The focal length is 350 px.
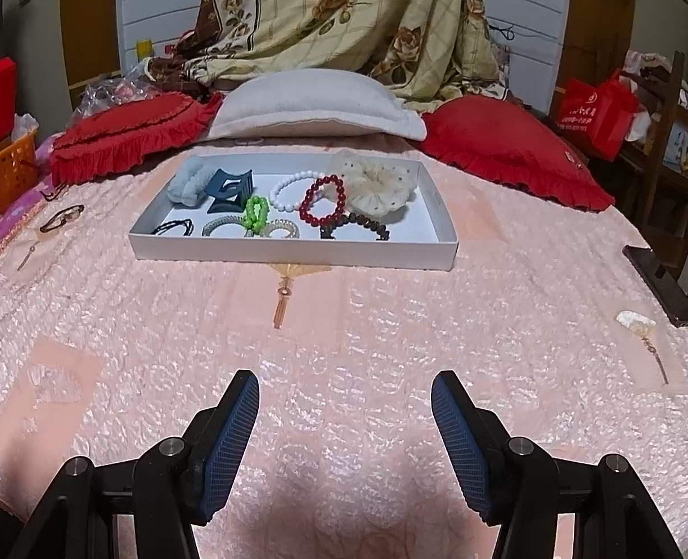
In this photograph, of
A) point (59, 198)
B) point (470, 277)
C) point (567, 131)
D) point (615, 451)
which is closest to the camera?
point (615, 451)

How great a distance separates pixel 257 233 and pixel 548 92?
1353 millimetres

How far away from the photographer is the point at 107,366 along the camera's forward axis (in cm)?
22.5

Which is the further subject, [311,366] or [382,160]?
[382,160]

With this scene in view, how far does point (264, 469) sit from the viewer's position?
0.184 metres

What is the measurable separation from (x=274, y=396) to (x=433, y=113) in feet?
2.157

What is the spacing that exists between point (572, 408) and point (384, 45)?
1080 mm

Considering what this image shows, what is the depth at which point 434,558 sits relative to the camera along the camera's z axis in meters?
0.143

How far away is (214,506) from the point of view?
64 millimetres

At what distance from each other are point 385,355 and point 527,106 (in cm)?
129.0

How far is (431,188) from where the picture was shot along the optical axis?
423 mm

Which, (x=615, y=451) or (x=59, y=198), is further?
(x=59, y=198)

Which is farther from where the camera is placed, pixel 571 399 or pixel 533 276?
pixel 533 276

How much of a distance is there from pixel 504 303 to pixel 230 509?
0.282 metres

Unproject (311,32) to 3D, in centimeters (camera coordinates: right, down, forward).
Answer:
(-9.7, -77.5, 88.5)

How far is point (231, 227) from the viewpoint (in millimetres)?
370

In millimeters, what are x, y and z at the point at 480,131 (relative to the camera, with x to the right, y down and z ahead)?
(241, -262, 540)

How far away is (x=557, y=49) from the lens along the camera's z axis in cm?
93.1

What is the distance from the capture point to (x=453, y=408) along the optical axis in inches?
3.64

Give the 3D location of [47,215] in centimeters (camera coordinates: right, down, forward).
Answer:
(-47.6, -10.7, 39.9)

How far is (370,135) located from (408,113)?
105 millimetres

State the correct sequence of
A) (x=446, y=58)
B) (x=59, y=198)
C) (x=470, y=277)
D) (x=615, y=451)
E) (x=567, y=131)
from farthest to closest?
(x=567, y=131)
(x=446, y=58)
(x=59, y=198)
(x=470, y=277)
(x=615, y=451)

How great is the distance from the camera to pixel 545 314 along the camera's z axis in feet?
0.962
